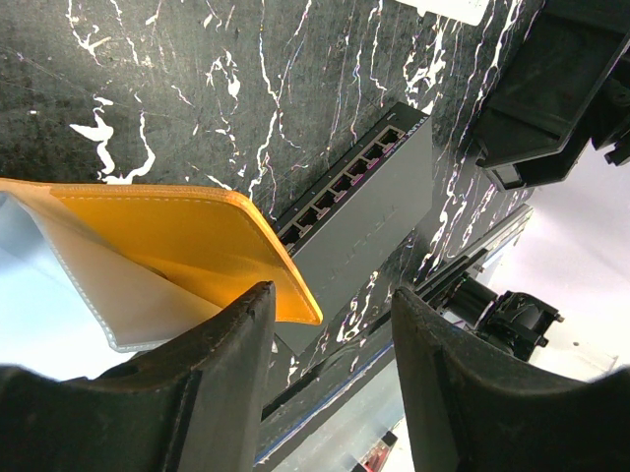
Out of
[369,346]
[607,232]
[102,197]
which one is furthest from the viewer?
[607,232]

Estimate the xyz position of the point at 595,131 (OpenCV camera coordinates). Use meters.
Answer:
(0.249, -0.093, 0.363)

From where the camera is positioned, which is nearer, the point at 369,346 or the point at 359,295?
the point at 359,295

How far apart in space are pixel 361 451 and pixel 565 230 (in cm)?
57.9

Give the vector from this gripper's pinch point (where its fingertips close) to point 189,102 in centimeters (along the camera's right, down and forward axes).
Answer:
(-5.4, -7.0, 1.8)

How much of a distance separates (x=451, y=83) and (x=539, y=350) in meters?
0.416

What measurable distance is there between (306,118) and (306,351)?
22.5cm

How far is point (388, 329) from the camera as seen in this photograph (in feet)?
1.734

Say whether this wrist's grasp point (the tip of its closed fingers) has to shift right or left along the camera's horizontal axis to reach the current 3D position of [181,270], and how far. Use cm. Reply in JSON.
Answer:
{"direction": "left", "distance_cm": 4.9}

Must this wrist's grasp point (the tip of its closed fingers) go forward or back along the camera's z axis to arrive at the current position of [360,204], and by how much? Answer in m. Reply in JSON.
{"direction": "forward", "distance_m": 0.105}

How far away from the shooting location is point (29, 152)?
136 mm

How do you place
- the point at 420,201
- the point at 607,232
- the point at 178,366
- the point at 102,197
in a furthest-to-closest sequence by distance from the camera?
the point at 607,232, the point at 420,201, the point at 102,197, the point at 178,366

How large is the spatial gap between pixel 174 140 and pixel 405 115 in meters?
0.151

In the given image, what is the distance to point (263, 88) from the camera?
0.620 feet

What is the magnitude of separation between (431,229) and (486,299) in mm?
223

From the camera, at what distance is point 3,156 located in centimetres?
13.2

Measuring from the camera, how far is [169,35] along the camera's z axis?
0.148 m

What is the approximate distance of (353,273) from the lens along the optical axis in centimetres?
29.6

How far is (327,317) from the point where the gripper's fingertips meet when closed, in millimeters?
157

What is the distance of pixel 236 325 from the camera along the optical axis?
0.335 ft

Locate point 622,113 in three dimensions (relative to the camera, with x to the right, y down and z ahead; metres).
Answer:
(0.251, -0.100, 0.331)

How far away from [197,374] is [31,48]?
10.9 centimetres

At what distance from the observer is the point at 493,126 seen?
365 millimetres

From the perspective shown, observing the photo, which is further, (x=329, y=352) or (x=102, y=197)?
(x=329, y=352)

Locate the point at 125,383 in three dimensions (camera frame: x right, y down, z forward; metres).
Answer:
(-0.028, 0.022, 0.064)

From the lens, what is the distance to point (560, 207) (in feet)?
2.486

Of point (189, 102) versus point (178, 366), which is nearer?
point (178, 366)
